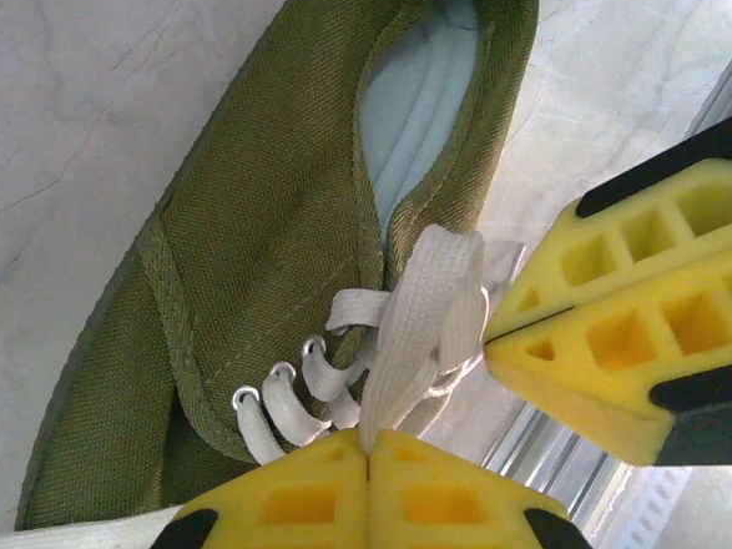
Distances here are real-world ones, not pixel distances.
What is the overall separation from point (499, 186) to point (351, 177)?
0.346 ft

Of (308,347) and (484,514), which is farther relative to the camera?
(308,347)

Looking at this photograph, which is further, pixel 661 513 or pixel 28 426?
pixel 661 513

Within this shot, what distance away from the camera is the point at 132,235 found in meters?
0.150

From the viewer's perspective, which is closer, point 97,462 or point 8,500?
point 97,462

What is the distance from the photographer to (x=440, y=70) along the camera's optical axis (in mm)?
181

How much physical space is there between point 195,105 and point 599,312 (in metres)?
0.131

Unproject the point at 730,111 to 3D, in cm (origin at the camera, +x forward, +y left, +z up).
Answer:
(29.5, -22.2, 9.9)

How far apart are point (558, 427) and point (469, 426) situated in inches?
2.41

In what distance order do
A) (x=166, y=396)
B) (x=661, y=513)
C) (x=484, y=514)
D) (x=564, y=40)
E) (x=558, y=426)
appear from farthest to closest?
(x=661, y=513) → (x=558, y=426) → (x=564, y=40) → (x=166, y=396) → (x=484, y=514)

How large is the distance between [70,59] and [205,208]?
66mm

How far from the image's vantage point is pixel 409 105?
18.3cm

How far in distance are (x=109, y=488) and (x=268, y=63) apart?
11.1cm

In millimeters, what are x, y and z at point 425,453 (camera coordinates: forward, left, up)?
(80, -10, -29)

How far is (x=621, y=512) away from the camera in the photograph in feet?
0.939

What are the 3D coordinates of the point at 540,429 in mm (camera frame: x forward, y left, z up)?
(247, -88, -79)

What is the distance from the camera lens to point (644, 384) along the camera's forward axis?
8.3 cm

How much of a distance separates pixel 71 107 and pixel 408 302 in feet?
0.397

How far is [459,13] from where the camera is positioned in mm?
180

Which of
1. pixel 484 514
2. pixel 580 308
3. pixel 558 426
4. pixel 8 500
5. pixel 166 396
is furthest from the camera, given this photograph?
pixel 558 426

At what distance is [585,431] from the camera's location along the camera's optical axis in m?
0.100

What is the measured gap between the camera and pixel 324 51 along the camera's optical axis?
0.420ft

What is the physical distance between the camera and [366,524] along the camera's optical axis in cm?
6.1
